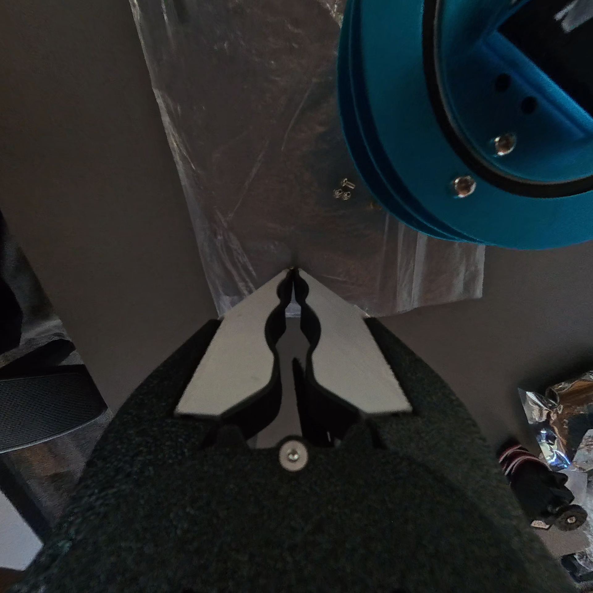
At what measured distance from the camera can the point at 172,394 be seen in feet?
0.223

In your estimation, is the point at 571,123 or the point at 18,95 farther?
the point at 18,95

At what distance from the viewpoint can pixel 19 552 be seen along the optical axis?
44.35 inches

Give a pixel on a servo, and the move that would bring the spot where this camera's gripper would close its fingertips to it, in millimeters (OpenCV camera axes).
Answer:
(539, 487), offset (172, 150, 23)

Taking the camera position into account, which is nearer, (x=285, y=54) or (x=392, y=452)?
(x=392, y=452)

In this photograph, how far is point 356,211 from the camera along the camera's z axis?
0.147 m

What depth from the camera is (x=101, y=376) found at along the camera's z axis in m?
0.169

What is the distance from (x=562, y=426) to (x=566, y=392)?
0.028 meters

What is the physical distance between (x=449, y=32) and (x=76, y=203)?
0.177 metres

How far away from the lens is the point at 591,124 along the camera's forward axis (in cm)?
6.7

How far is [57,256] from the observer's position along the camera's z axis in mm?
145

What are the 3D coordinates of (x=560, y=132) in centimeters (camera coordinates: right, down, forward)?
(7.4, -4.6, 7.0)

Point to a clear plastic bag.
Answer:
(256, 128)

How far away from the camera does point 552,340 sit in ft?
0.591

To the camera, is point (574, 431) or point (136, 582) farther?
point (574, 431)

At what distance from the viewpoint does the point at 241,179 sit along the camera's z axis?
0.453 feet

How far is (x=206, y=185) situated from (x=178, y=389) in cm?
11.3

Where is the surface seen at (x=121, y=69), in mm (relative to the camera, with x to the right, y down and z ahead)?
(-85, -111, 121)

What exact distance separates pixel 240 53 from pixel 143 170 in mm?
76
